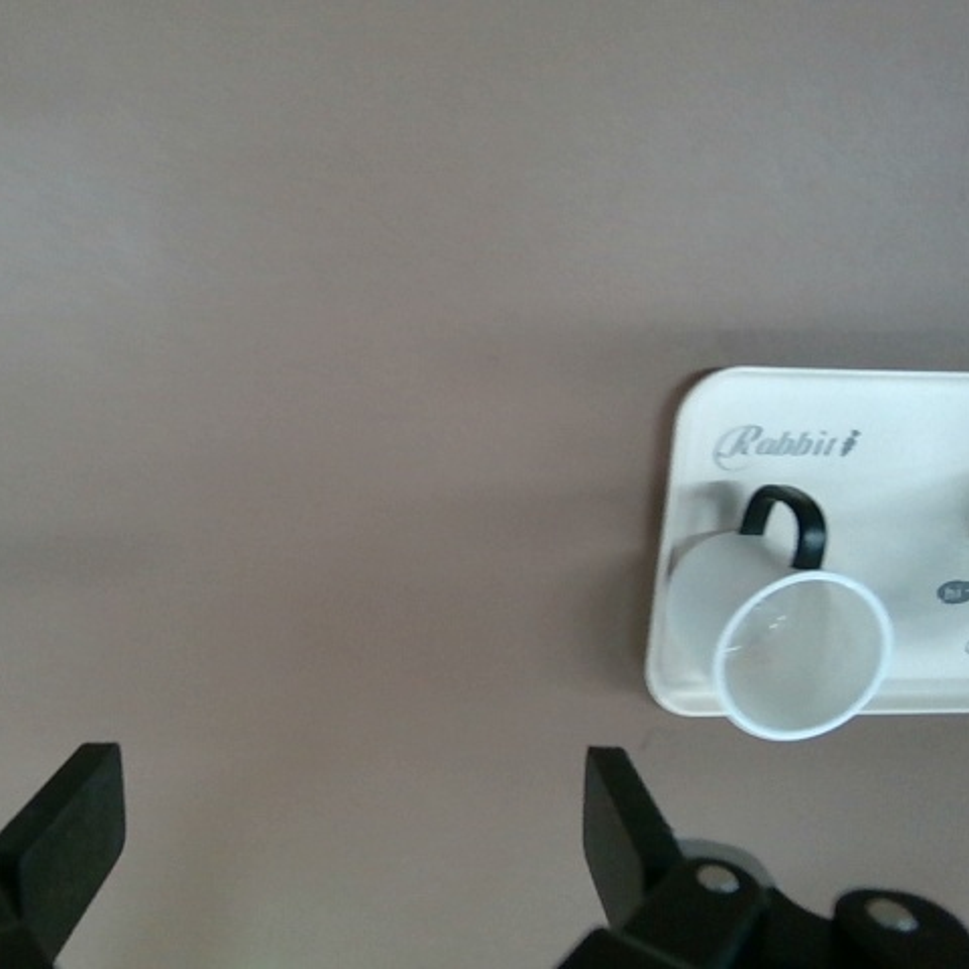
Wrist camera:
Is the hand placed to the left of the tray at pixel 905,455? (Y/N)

Y

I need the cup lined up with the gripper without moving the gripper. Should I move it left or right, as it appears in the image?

left

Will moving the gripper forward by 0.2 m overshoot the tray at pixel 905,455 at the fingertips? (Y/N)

N

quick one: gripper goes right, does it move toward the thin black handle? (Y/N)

Y

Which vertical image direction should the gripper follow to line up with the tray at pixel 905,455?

up

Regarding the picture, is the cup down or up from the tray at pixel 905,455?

down

